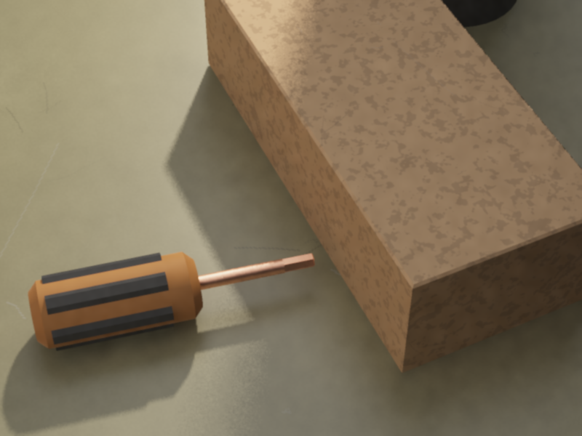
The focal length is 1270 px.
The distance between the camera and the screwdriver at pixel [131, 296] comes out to 39.0 cm.
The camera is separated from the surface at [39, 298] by 38.7 cm.
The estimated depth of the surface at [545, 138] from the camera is 39.9 cm.
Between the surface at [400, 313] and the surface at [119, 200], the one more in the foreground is the surface at [400, 313].
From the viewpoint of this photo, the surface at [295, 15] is 43.6 cm away.
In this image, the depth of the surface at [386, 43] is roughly 42.7 cm.
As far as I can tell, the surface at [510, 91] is 41.2 cm from the camera.
